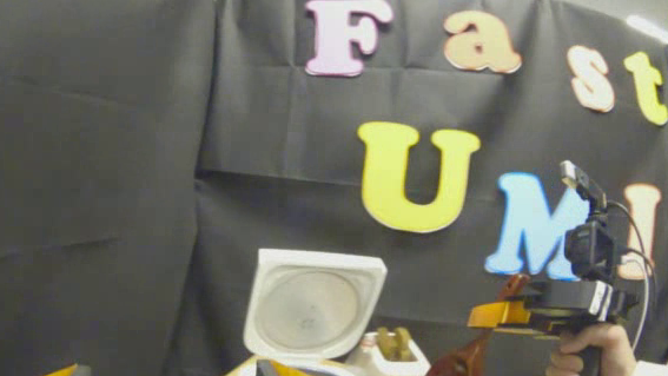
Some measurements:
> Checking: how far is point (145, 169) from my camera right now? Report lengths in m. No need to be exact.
0.97 m from the camera.
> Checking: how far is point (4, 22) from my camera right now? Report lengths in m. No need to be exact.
0.46 m from the camera.
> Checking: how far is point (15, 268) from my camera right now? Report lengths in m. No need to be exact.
0.55 m from the camera.
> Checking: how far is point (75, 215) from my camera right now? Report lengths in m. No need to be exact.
0.73 m from the camera.
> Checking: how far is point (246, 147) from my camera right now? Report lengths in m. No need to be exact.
1.22 m from the camera.
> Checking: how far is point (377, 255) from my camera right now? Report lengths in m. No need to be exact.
1.12 m from the camera.
